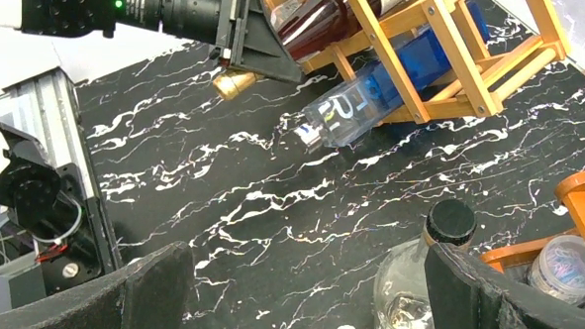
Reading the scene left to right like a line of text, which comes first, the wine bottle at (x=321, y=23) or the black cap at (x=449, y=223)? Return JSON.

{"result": "the wine bottle"}

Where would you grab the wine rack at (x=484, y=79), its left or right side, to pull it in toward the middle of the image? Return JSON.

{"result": "left"}

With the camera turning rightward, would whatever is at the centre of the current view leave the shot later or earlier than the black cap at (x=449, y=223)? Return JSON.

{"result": "earlier"}

